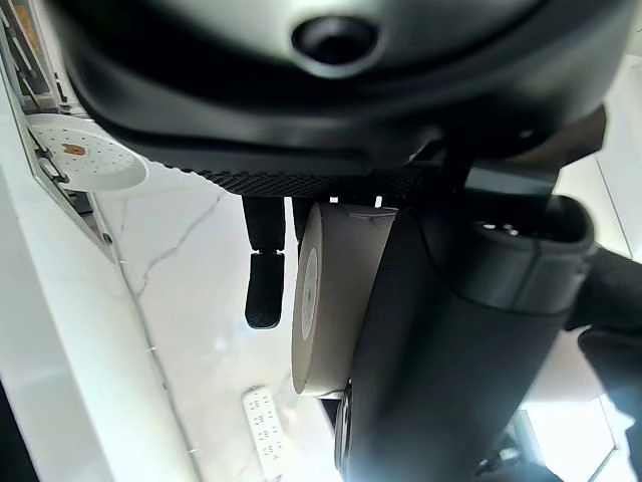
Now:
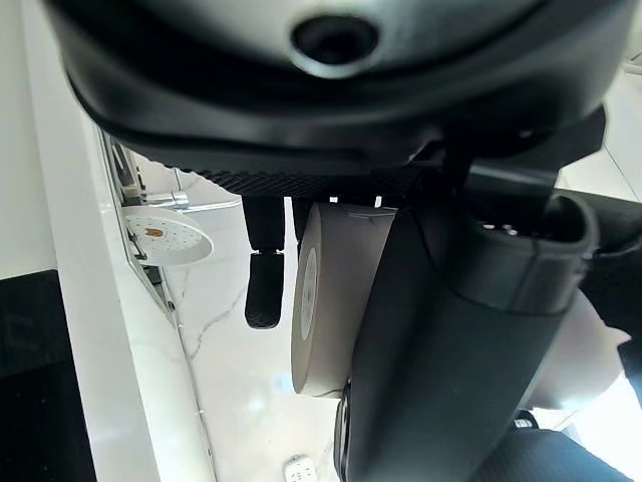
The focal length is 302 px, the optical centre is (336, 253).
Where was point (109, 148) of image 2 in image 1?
[4, 45]
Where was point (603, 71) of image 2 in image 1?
on the gripper
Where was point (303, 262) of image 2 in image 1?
on the gripper
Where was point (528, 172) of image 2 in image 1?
on the gripper
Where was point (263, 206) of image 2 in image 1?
on the gripper
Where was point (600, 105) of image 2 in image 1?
on the gripper
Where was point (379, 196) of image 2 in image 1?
on the gripper
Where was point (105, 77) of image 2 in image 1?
on the gripper
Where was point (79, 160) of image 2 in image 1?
out of view
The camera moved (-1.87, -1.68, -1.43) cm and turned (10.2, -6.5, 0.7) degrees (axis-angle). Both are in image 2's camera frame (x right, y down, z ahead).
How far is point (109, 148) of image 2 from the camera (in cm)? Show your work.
In image 1: (4, 45)
Lens distortion: too large to triangulate
Estimated depth ≈ 34.2 cm
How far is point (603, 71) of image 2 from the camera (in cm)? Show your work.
In image 1: it moves with the camera, so can't triangulate
Estimated depth ≈ 4.5 cm
